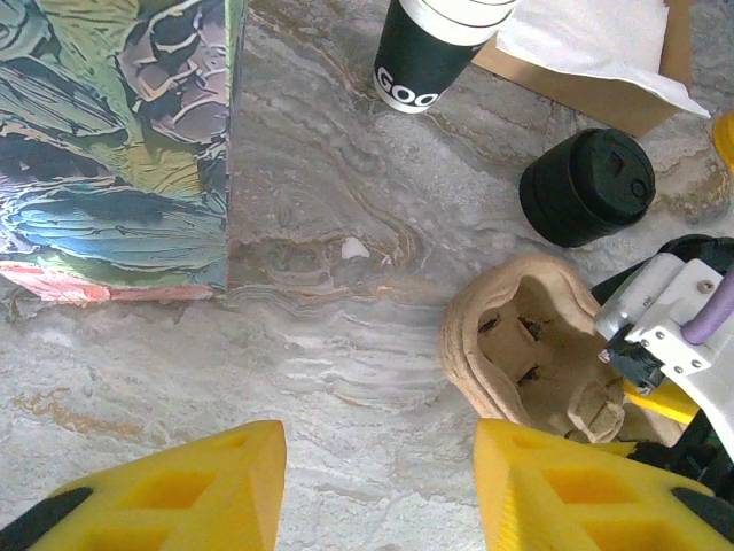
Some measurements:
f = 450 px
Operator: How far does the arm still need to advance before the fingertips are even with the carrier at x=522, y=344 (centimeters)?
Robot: about 20.4 centimeters
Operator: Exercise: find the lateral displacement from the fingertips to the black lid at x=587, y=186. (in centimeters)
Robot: right by 16.2 centimeters
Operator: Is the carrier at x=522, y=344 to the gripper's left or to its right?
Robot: right
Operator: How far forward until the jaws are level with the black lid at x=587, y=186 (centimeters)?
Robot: about 27.5 centimeters
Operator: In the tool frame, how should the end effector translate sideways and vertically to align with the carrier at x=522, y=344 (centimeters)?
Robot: right by 10.4 centimeters and down by 11.3 centimeters
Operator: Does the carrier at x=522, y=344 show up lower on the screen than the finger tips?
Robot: no
